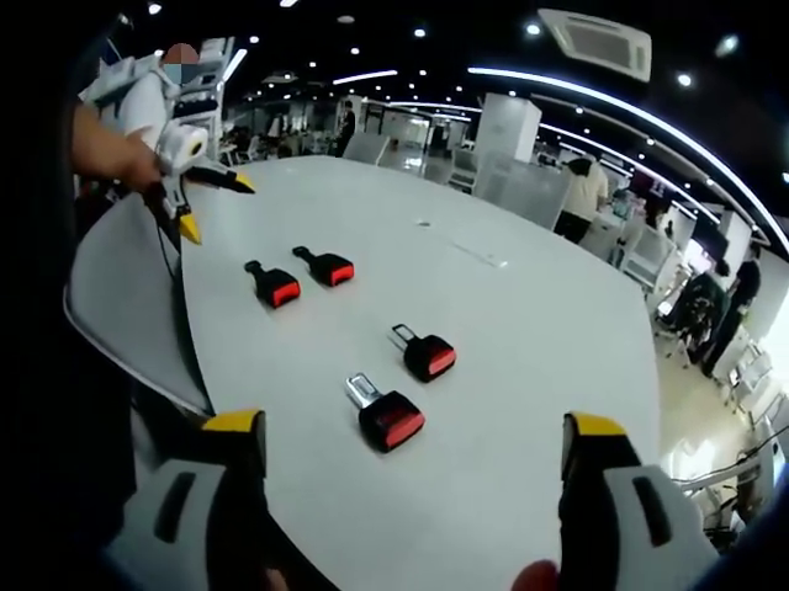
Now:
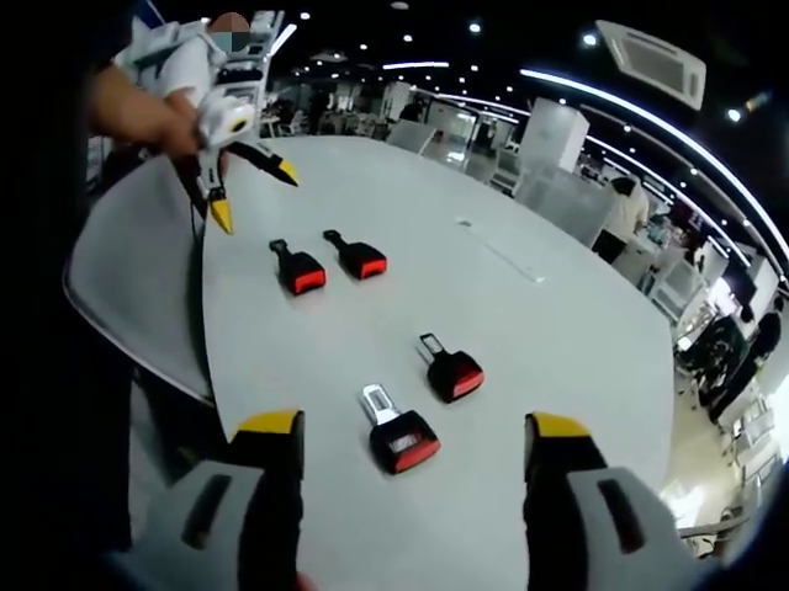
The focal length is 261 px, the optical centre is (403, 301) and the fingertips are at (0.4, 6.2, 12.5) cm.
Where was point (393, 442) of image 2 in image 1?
[382, 421]
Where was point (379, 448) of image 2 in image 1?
[369, 429]
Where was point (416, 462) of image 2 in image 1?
[405, 437]
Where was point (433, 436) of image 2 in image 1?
[417, 411]
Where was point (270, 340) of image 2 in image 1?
[256, 349]
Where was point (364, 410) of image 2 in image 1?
[349, 397]
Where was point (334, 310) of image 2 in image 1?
[311, 317]
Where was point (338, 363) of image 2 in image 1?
[320, 361]
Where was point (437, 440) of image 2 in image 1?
[421, 415]
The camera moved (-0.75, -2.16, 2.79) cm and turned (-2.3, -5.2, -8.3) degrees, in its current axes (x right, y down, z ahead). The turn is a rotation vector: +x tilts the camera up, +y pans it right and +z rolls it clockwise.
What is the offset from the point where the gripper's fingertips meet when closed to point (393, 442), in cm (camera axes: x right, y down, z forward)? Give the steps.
In image 1: (382, 421)
Lens distortion: too large to triangulate
Depth ~ 19.0 cm
Right of the camera ~ -0.8 cm
Down from the camera ~ 11.5 cm
Offset = (right, down, depth) - fingertips = (-0.8, 11.5, 19.0) - (0.4, 6.2, 12.5) = (-1.2, 5.3, 6.5) cm
Is that point where the fingertips would close? no
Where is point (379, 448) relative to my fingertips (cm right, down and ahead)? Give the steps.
In image 1: (369, 429)
Lens distortion: too large to triangulate
Depth ~ 19.3 cm
Right of the camera ~ -2.0 cm
Down from the camera ~ 12.4 cm
Offset = (right, down, depth) - fingertips = (-2.0, 12.4, 19.3) - (0.4, 6.2, 12.5) = (-2.4, 6.2, 6.8) cm
Is that point where the fingertips would close? no
